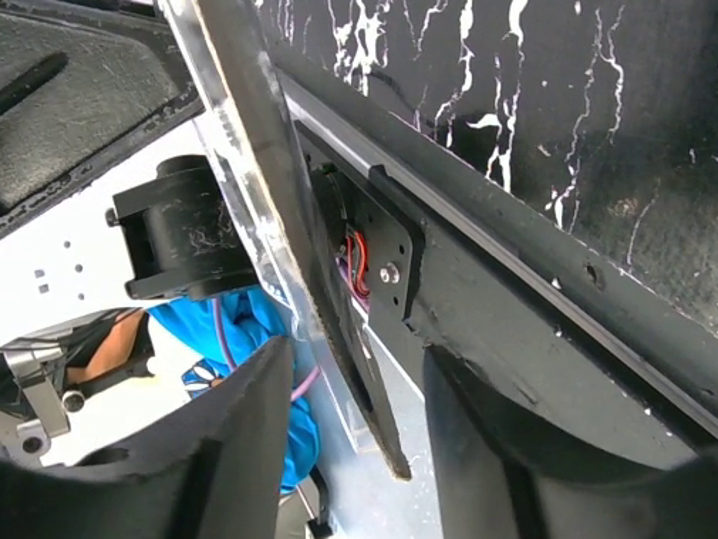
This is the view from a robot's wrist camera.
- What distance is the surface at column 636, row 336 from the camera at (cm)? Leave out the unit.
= 22.3
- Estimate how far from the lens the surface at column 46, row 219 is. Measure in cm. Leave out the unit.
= 34.7
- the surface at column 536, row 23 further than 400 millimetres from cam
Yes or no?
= no
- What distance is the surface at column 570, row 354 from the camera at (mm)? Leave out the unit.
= 243
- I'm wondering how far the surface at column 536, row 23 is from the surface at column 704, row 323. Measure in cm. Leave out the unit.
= 12.8
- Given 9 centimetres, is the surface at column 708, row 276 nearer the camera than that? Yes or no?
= no
